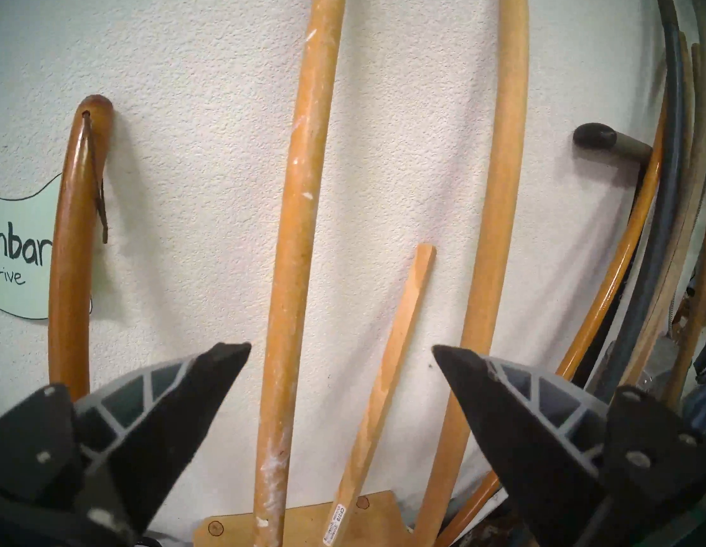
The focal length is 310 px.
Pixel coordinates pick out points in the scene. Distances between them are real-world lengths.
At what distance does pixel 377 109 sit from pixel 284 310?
0.23m

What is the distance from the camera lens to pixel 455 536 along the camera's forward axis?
41.3cm

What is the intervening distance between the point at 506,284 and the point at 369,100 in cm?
32.7

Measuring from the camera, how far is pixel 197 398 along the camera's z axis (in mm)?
83

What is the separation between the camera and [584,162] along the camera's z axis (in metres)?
0.41

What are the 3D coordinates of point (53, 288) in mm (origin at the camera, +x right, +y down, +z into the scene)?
(-218, 12, 186)

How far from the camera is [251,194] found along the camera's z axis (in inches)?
11.54

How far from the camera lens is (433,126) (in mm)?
323

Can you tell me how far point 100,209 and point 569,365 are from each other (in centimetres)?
57.1

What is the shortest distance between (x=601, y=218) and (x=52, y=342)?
27.99 inches

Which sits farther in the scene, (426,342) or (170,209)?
(426,342)

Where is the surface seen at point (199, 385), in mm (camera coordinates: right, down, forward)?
(-44, 33, 84)

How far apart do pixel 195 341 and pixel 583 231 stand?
1.921 feet

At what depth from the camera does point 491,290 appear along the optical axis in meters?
0.30

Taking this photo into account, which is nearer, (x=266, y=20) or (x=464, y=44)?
(x=266, y=20)

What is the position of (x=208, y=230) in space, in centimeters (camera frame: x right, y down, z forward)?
(-14.2, -4.3, 29.3)

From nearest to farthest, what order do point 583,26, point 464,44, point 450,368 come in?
point 450,368 < point 464,44 < point 583,26

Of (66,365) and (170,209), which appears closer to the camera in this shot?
(66,365)

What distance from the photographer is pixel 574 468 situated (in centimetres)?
5.4

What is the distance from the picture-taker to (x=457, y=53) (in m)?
0.30

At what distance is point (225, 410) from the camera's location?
0.39 meters

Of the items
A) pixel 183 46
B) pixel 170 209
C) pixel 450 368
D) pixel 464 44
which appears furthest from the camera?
pixel 464 44

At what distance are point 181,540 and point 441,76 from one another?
86.1 cm
